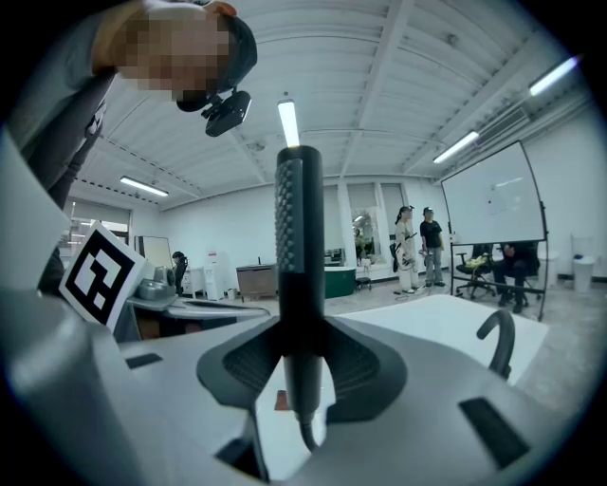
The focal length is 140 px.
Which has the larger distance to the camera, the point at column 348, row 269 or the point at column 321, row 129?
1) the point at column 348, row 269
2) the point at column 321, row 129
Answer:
1) the point at column 348, row 269
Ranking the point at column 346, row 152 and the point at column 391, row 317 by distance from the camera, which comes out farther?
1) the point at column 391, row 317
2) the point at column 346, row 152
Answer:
2) the point at column 346, row 152
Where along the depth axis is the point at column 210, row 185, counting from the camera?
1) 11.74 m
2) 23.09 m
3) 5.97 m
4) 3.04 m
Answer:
4) 3.04 m
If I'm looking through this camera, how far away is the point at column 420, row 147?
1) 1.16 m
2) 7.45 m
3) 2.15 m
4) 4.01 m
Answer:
3) 2.15 m
